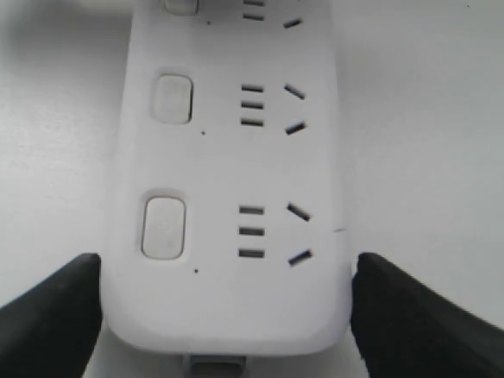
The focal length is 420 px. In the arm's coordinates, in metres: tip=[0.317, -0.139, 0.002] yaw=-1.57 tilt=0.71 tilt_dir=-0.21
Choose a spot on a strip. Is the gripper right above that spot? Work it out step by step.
Strip: pixel (228, 294)
Going straight down, the gripper lands at: (232, 301)
Gap right in the picture ≈ -0.002 m
Gap up in the picture ≈ 0.001 m
Picture right, in the arm's axes = (cos(yaw), sin(yaw)) = (cos(-1.57), sin(-1.57)) = (0.001, -1.000)
Picture up, in the arm's axes = (-sin(yaw), cos(yaw)) = (1.000, 0.001)
Move = gap right × picture right + gap up × picture up = -0.002 × (0.001, -1.000) + 0.001 × (1.000, 0.001) = (0.001, 0.002) m
Goal = tip + move = (0.317, -0.139) + (0.001, 0.002) = (0.318, -0.137) m
Length of the move = √(0.001² + 0.002²) = 0.002 m
Lined up (within 0.02 m)? 0.002 < 0.02, so yes
